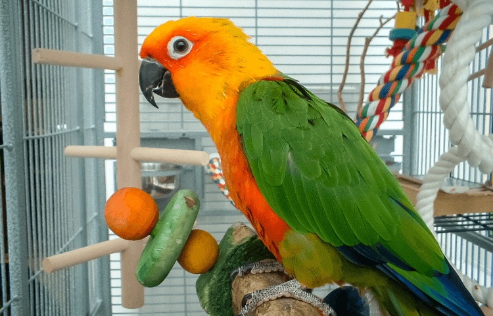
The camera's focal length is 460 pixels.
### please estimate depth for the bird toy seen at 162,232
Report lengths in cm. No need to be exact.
30

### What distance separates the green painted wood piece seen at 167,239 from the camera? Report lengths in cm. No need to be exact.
29

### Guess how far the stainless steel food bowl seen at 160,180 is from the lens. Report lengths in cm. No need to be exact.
71

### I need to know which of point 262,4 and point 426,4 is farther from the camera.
point 262,4

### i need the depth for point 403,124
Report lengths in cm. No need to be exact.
79

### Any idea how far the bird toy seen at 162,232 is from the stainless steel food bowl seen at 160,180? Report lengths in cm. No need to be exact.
42

